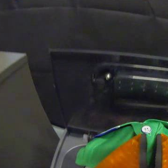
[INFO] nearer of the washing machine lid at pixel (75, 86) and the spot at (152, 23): The washing machine lid at pixel (75, 86)
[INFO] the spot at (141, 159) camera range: 9.5 cm
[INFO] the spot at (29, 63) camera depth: 85.8 cm
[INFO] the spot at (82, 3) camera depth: 60.7 cm
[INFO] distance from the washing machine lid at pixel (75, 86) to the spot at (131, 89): 10.9 cm
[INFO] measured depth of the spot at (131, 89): 26.7 cm
